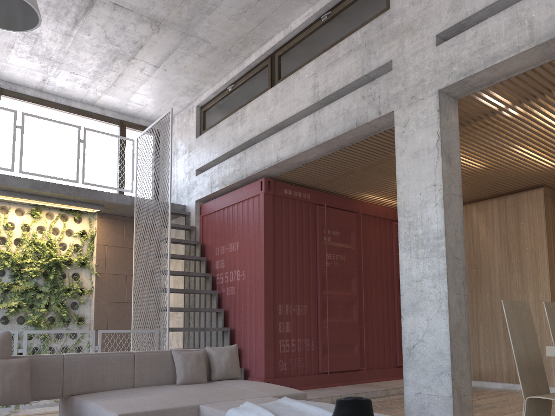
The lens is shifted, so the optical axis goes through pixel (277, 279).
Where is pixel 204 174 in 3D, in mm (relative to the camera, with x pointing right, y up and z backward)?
(-1257, 1796, -8132)

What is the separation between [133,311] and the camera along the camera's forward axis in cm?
767

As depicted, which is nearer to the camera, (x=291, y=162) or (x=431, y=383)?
(x=431, y=383)

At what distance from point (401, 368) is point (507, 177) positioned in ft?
11.8

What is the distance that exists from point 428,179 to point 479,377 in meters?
4.86

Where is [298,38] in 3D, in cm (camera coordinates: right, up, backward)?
(29, 325, -640)

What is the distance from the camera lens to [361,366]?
25.8 feet

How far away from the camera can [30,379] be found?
3.71 m

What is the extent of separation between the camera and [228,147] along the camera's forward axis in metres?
7.53

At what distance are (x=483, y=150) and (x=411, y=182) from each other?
2.03m

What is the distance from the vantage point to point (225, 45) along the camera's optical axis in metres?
6.94

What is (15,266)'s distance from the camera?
762 cm

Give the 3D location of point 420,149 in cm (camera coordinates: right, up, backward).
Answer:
(140, 127, -465)

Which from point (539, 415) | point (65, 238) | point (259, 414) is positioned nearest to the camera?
point (259, 414)

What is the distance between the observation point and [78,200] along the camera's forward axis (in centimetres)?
766

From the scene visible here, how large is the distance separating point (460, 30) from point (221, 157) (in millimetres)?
4224

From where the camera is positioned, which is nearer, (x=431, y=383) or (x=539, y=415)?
(x=539, y=415)

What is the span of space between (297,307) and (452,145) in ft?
11.0

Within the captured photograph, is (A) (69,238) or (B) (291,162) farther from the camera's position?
(A) (69,238)

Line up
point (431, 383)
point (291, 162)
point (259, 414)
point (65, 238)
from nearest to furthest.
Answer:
point (259, 414) → point (431, 383) → point (291, 162) → point (65, 238)

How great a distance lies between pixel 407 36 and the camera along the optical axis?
16.0 feet

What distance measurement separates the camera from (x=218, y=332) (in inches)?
294

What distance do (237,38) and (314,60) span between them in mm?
1443
